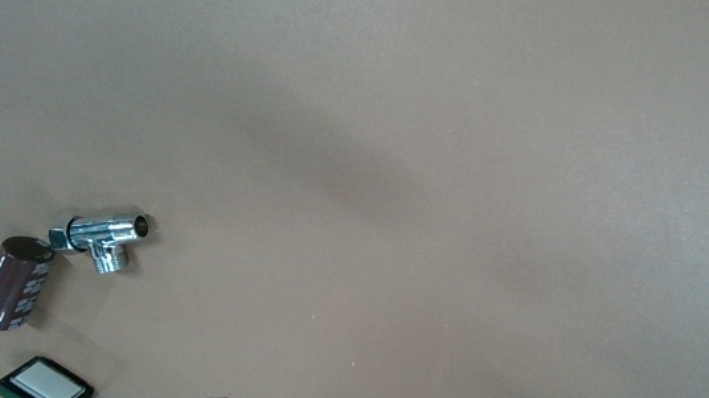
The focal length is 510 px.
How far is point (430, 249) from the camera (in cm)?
32.5
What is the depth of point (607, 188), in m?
0.305
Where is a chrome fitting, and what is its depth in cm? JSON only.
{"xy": [105, 236], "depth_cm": 32.7}
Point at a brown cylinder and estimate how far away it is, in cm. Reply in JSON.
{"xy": [19, 273], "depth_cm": 33.5}
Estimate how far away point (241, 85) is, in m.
0.315
